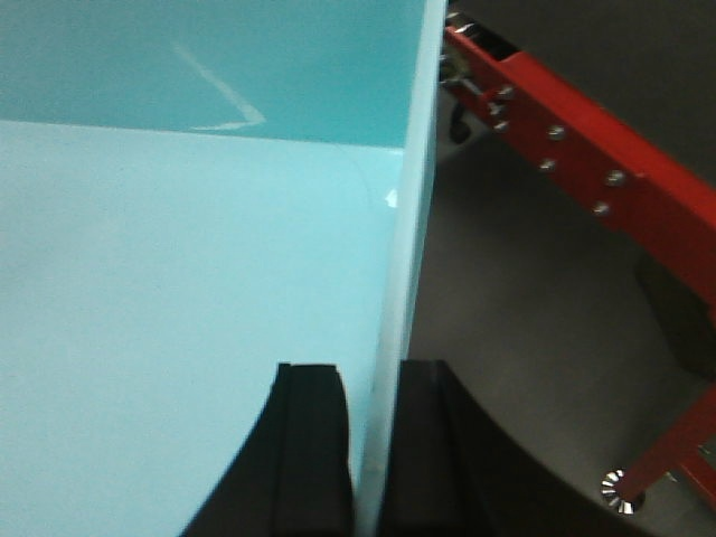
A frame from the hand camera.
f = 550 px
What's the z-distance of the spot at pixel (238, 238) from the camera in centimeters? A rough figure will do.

The distance between the lens and the spot at pixel (238, 238) is 22 cm.

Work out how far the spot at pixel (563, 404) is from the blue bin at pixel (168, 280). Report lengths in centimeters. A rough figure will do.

The actual distance between the spot at pixel (563, 404) and the blue bin at pixel (168, 280) is close to 94 cm.

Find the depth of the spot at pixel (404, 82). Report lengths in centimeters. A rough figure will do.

The estimated depth of the spot at pixel (404, 82) from the camera is 23 cm.

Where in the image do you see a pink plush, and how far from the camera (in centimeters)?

I can't tell, because I don't see any pink plush.

